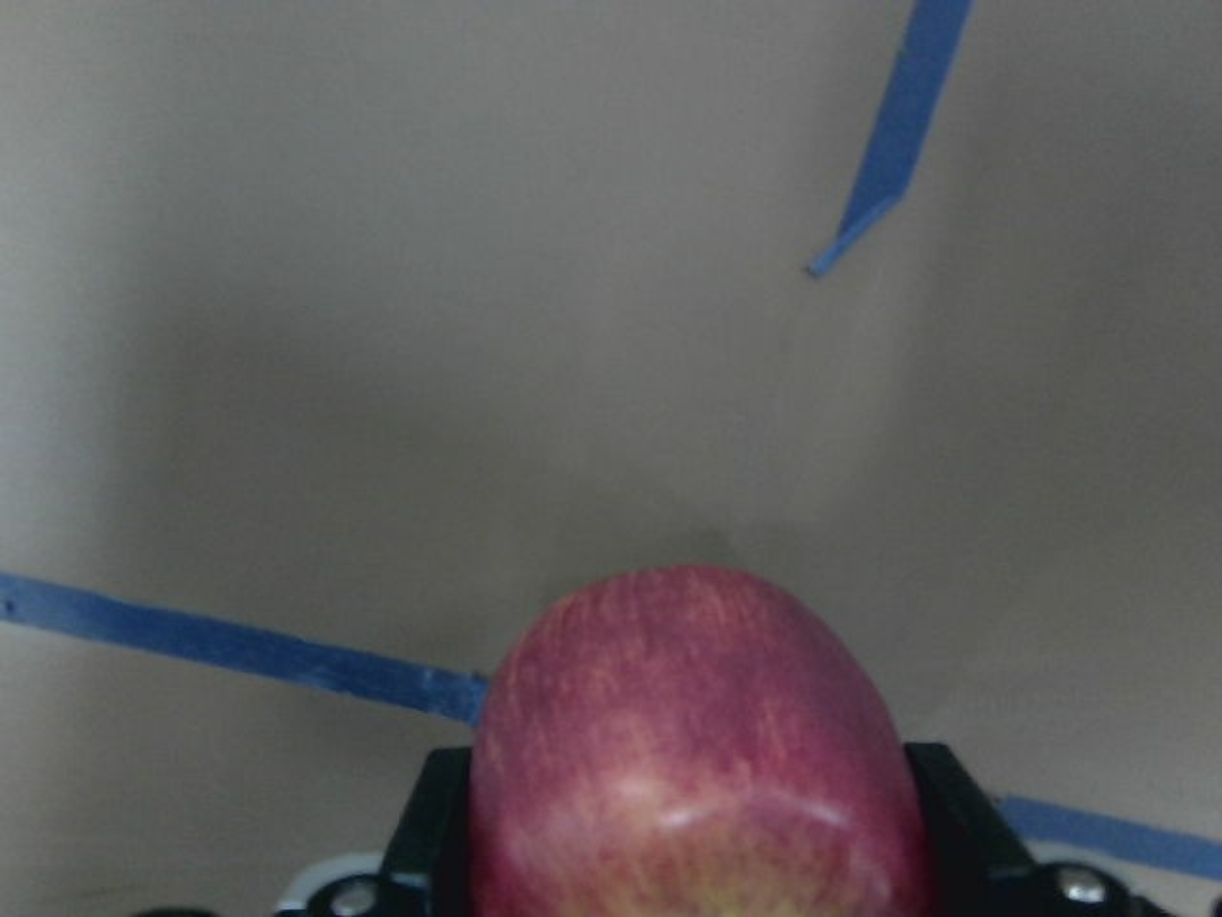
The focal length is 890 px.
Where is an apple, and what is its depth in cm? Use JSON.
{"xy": [690, 753], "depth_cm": 12.3}
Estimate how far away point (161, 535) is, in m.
0.168
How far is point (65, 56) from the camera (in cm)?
14.9
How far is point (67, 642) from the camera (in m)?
0.171
